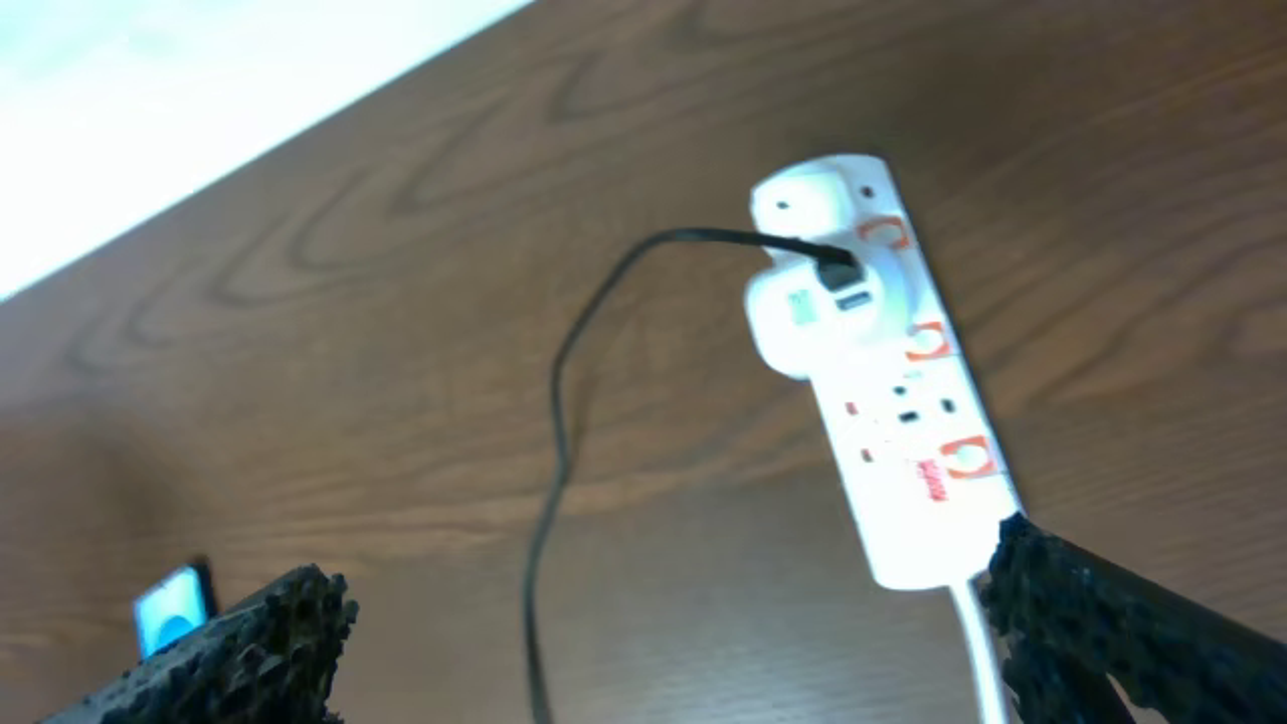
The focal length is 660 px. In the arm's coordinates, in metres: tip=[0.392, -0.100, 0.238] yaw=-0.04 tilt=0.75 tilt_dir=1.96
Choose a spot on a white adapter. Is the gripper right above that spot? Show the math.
White adapter: at (851, 324)
Going straight down, the gripper lands at: (825, 542)
Gap right in the picture ≈ 0.023 m
Gap up in the picture ≈ 0.093 m
Picture right, in the arm's axes = (cos(yaw), sin(yaw)) = (cos(-0.04), sin(-0.04)) = (0.999, -0.040)
Picture up, in the arm's axes = (-sin(yaw), cos(yaw)) = (0.040, 0.999)
Move = gap right · picture right + gap up · picture up = 0.023 · (0.999, -0.040) + 0.093 · (0.040, 0.999) = (0.027, 0.092) m
Goal = tip + move = (0.392, -0.100) + (0.027, 0.092) = (0.419, -0.008) m
Distance to move = √(0.027² + 0.092²) = 0.096 m
Lined up (within 0.02 m)? 0.096 ≥ 0.02, so no
